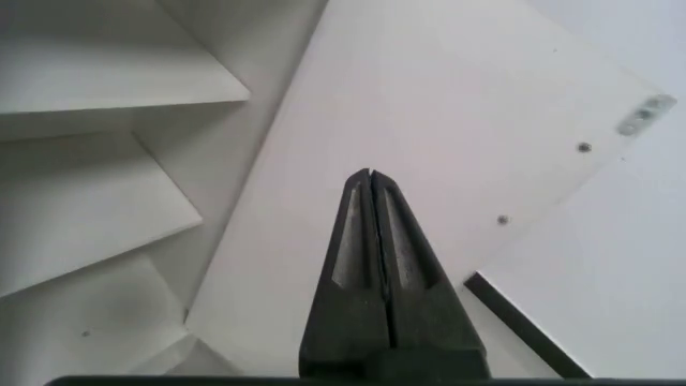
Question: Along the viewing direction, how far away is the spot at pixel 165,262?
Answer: 420 mm

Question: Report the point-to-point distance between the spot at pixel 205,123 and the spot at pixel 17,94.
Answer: 170 mm

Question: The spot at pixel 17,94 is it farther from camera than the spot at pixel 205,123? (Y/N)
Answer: N

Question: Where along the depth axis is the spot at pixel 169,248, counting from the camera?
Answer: 409 mm

